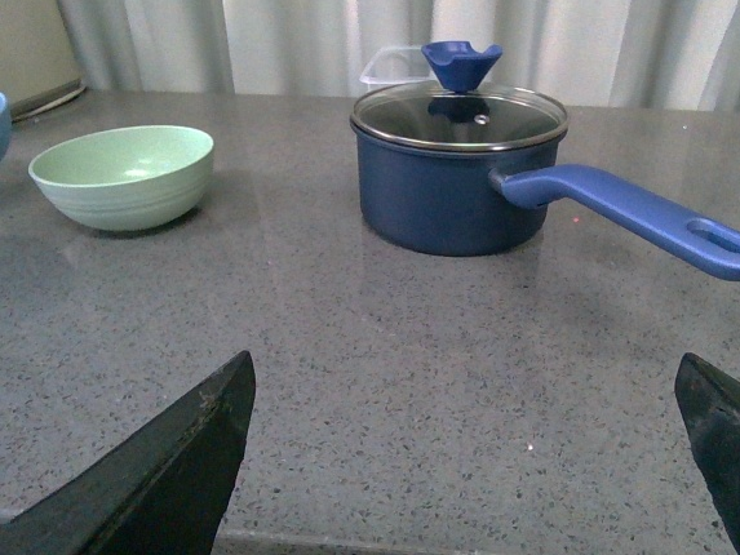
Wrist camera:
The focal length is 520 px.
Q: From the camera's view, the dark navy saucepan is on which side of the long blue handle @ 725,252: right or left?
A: Left.
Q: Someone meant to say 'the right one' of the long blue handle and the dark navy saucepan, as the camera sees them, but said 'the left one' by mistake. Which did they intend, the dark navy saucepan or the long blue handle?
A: The long blue handle.
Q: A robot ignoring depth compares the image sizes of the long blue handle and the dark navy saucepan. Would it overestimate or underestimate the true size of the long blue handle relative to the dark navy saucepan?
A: Overestimate.
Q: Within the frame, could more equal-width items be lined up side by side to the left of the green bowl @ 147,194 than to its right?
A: No.
